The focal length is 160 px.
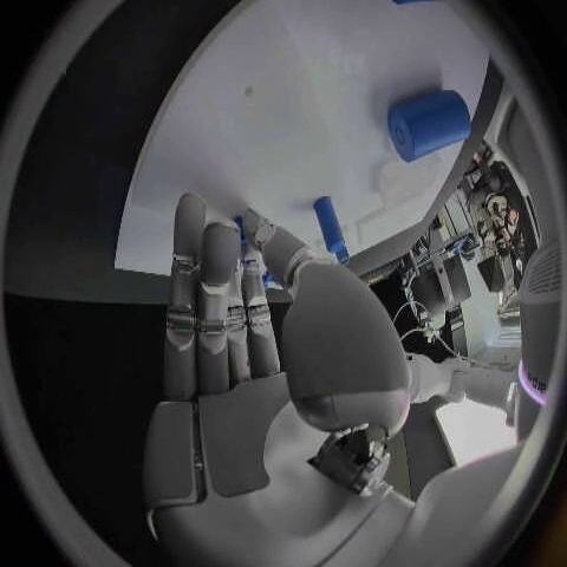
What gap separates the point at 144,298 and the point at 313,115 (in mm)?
318

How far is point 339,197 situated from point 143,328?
35.3 cm

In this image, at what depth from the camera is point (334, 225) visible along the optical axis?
4.70 inches

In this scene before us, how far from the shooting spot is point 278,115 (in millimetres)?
69

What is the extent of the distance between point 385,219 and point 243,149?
0.232 meters

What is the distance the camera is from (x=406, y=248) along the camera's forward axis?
1.670 ft

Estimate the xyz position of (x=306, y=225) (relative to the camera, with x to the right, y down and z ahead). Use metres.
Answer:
(0.032, -0.054, 0.178)

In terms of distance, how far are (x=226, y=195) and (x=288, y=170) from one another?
0.048 m

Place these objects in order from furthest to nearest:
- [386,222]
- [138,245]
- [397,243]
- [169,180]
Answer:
1. [397,243]
2. [386,222]
3. [138,245]
4. [169,180]

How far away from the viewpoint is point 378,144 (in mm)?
97

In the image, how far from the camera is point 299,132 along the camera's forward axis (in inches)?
3.23

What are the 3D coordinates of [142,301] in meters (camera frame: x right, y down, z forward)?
(-0.257, 0.029, 0.230)

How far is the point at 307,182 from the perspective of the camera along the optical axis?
0.395 ft

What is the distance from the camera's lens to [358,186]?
139 mm

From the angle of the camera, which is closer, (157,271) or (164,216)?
(164,216)

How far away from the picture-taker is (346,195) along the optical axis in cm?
14.9

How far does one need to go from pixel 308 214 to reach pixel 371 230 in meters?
0.157

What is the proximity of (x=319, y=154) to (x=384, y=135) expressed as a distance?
5.8 cm

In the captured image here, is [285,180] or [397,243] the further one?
[397,243]

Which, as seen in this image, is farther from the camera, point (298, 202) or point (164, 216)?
point (298, 202)

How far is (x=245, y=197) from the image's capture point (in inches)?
4.50

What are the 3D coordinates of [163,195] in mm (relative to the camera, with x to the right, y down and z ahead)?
(-75, -46, 81)

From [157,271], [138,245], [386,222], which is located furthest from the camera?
[386,222]
